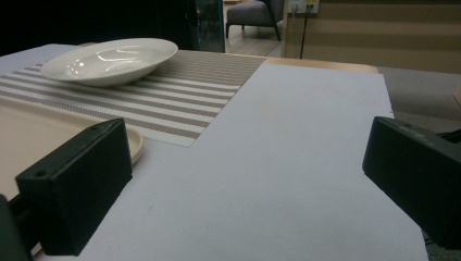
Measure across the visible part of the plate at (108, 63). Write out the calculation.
Real size ≈ 19.1 cm
Opposite edges: (42, 73), (173, 55)
Apparent size = √((173 - 42)² + (73 - 55)²) = 132 px
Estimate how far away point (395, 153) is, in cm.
6.8
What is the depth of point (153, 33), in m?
1.413
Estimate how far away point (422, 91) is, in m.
1.847
